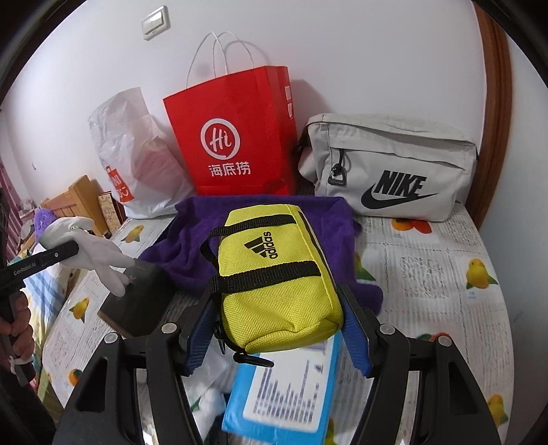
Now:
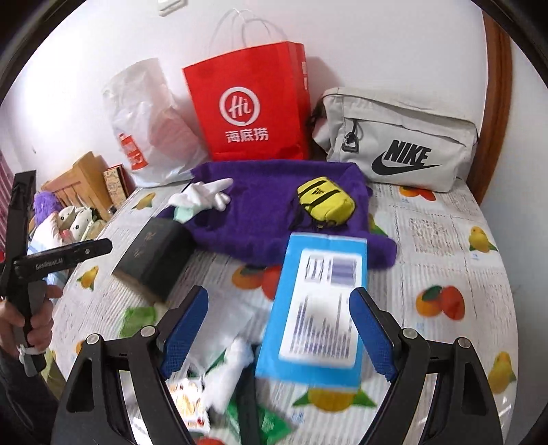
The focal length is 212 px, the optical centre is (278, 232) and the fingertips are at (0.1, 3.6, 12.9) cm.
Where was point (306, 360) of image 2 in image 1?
[269, 422]
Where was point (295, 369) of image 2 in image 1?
[258, 429]
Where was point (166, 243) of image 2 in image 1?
[146, 286]
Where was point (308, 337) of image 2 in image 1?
[271, 400]
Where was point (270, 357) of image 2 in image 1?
[235, 415]
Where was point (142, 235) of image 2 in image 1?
[125, 277]
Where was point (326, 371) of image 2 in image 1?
[290, 433]
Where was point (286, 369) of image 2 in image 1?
[251, 427]
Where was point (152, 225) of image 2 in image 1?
[134, 268]
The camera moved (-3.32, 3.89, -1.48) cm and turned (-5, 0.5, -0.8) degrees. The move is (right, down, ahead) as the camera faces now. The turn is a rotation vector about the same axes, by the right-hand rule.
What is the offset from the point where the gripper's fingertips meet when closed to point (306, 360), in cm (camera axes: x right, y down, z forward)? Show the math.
Same point in image 1: (269, 422)
Lens distortion: too large to triangulate
Estimated depth ≈ 14.7 cm
Right of the camera ≈ 2.3 cm
Down from the camera ≈ 10.4 cm
Offset = (right, down, depth) − fingertips = (2.3, 10.4, 14.7) − (0.1, 3.6, 12.9) = (2.2, 6.8, 1.8) cm
Is that point where the fingertips would close? no
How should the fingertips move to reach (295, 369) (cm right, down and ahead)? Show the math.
Same point in image 1: (258, 429)
Lens distortion: too large to triangulate
Estimated depth ≈ 14.4 cm
Right of the camera ≈ 1.3 cm
Down from the camera ≈ 11.0 cm
Offset = (right, down, depth) − fingertips = (1.3, 11.0, 14.4) − (0.1, 3.6, 12.9) = (1.2, 7.4, 1.5) cm
Is that point where the fingertips would close? no
